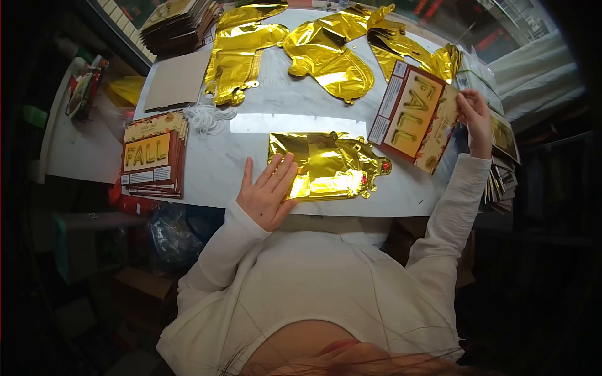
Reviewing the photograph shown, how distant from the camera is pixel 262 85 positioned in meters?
0.391

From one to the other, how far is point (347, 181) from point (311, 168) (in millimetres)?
76

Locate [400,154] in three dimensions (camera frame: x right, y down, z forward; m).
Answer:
(0.206, -0.057, 0.373)

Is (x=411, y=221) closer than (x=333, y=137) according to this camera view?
No

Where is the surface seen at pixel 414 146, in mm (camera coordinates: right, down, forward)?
(227, -72, 346)

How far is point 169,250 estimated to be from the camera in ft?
2.125

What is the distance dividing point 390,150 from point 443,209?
17.4 centimetres

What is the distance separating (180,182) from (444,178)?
0.626 metres

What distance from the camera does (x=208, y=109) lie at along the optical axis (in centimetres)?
37.2

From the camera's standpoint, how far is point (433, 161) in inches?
13.19

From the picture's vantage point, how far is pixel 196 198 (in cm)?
36.1

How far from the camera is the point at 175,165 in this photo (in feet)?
1.146

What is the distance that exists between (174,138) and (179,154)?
40 millimetres

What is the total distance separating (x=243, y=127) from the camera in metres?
2.004

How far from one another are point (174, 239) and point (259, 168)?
588 mm

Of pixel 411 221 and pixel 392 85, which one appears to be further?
pixel 411 221

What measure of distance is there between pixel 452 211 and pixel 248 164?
1.378 feet

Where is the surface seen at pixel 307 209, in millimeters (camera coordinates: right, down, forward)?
(7, 56, 380)

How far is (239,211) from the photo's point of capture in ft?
1.125

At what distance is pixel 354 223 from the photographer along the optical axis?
53.1 cm
